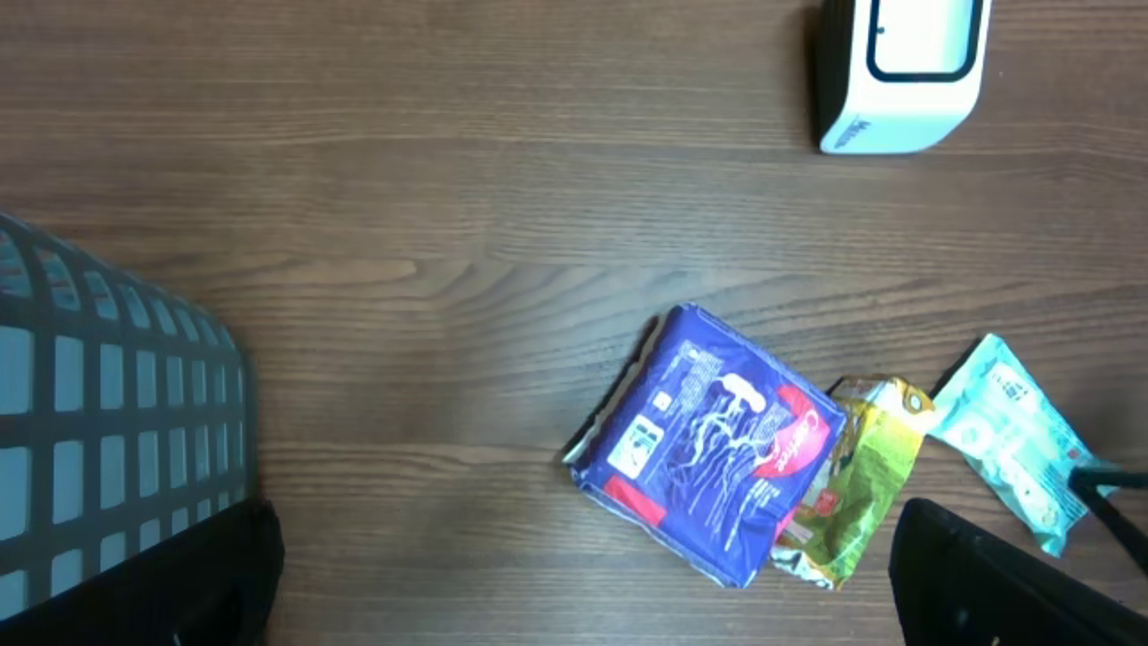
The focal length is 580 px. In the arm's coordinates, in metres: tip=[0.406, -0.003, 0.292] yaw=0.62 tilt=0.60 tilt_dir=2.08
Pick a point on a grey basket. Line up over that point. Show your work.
Grey basket: at (126, 375)
Spot straight below the gripper: (539, 435)
Gap right in the image ≈ -0.169 m
Gap up in the image ≈ 0.030 m
Image right, in the arm's axes = (cos(yaw), sin(yaw)) = (cos(0.62), sin(0.62)) = (0.814, 0.581)
Image up, in the arm's axes = (-sin(yaw), cos(yaw)) = (-0.581, 0.814)
Move = gap right × image right + gap up × image up = -0.169 × (0.814, 0.581) + 0.030 × (-0.581, 0.814) = (-0.155, -0.074) m
Goal = tip + move = (0.406, -0.003) + (-0.155, -0.074) = (0.251, -0.077) m
Length of the move = √((-0.155)² + (-0.074)²) = 0.172 m
Lined up already (within 0.02 m)? 0.172 ≥ 0.02, so no
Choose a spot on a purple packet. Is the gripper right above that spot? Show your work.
Purple packet: at (695, 458)
Spot straight below the gripper: (539, 435)
Gap right in the image ≈ 0.088 m
Gap up in the image ≈ -0.009 m
Image right, in the arm's axes = (cos(yaw), sin(yaw)) = (cos(0.62), sin(0.62)) = (0.814, 0.581)
Image up, in the arm's axes = (-sin(yaw), cos(yaw)) = (-0.581, 0.814)
Move = gap right × image right + gap up × image up = 0.088 × (0.814, 0.581) + (-0.009) × (-0.581, 0.814) = (0.077, 0.044) m
Goal = tip + move = (0.406, -0.003) + (0.077, 0.044) = (0.483, 0.041) m
Length of the move = √(0.077² + 0.044²) = 0.089 m
Lined up (within 0.02 m)? 0.089 ≥ 0.02, so no
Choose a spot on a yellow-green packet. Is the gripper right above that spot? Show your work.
Yellow-green packet: at (818, 548)
Spot straight below the gripper: (539, 435)
Gap right in the image ≈ 0.164 m
Gap up in the image ≈ -0.062 m
Image right, in the arm's axes = (cos(yaw), sin(yaw)) = (cos(0.62), sin(0.62)) = (0.814, 0.581)
Image up, in the arm's axes = (-sin(yaw), cos(yaw)) = (-0.581, 0.814)
Move = gap right × image right + gap up × image up = 0.164 × (0.814, 0.581) + (-0.062) × (-0.581, 0.814) = (0.170, 0.045) m
Goal = tip + move = (0.406, -0.003) + (0.170, 0.045) = (0.576, 0.042) m
Length of the move = √(0.170² + 0.045²) = 0.176 m
Lined up (within 0.02 m)? 0.176 ≥ 0.02, so no
